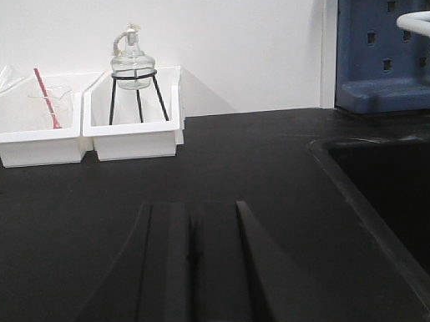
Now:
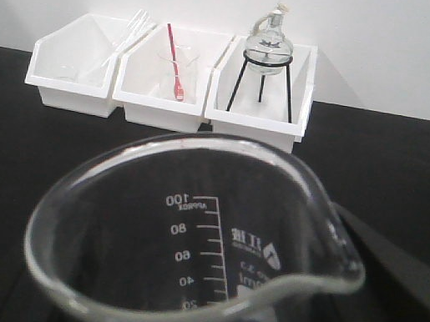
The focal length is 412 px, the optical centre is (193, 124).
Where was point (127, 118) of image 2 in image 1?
[5, 165]
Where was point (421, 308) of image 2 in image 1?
on the gripper
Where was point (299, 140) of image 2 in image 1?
[181, 141]
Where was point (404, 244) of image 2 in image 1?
[285, 189]
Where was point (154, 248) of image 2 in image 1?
out of view
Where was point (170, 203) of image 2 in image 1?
out of view
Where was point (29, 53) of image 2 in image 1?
out of view
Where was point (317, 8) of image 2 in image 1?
[170, 32]
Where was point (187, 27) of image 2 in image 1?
[57, 74]
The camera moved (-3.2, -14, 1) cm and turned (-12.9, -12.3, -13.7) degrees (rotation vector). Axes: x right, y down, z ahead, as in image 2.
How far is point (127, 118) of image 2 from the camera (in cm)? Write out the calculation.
In image 1: (5, 165)
Lens distortion: small
Corrected for the turn = (5, 165) rotated by (12.9, 12.3, 13.7) degrees = (108, 40)
Shift in y = 40 − 118 = -78 px
Pixels from centre = 40 − 124 = -84 px
Depth = (focal length × move down − pixels from centre × move ahead) / shift = (412 × (-14) − (-84) × 1) / (-78) = (-5768 − (-84)) / (-78) = -5684 / (-78) = 72.9 cm
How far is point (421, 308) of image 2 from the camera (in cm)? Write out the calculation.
In image 1: it moves with the camera, so can't triangulate
Estimated depth ≈ 6.8 cm
